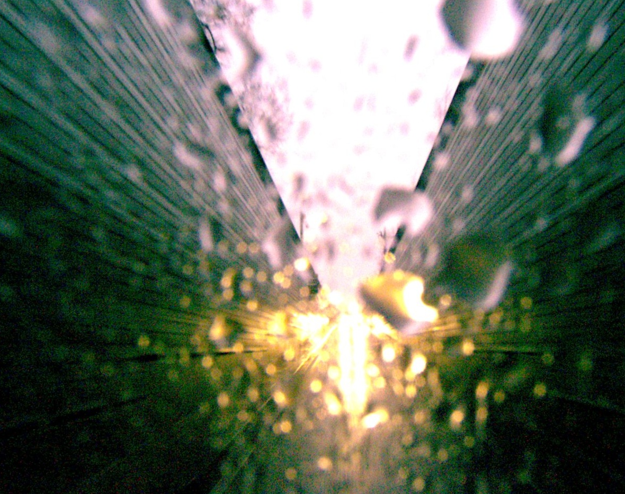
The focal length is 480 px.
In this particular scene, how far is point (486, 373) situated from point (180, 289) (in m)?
5.20

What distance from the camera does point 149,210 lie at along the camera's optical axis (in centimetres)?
638

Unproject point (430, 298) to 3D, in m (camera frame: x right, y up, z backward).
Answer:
(3.46, -1.48, -13.93)

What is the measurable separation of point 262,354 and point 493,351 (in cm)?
792

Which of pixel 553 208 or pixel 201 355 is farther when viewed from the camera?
pixel 201 355

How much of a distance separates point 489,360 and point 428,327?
663cm

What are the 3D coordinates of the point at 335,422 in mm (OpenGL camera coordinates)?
(330, -2688, -7141)

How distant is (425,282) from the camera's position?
1498cm

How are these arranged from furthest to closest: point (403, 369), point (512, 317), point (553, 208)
point (403, 369) → point (512, 317) → point (553, 208)

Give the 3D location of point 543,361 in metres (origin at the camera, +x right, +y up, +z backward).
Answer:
(2.80, -1.36, -5.53)

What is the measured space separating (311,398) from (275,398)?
734mm

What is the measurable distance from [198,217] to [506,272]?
508 centimetres

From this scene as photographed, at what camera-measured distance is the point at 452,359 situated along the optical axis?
10683 mm

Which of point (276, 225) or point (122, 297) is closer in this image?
point (122, 297)

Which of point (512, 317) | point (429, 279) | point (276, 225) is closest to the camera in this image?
point (512, 317)

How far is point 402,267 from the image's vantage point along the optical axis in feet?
70.2

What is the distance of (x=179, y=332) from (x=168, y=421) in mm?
1342

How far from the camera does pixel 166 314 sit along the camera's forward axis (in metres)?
6.75

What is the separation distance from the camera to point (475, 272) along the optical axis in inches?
349

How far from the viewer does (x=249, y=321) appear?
11892 millimetres

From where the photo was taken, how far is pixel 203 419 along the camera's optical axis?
305 inches

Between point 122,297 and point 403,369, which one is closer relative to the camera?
point 122,297

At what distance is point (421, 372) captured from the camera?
471 inches
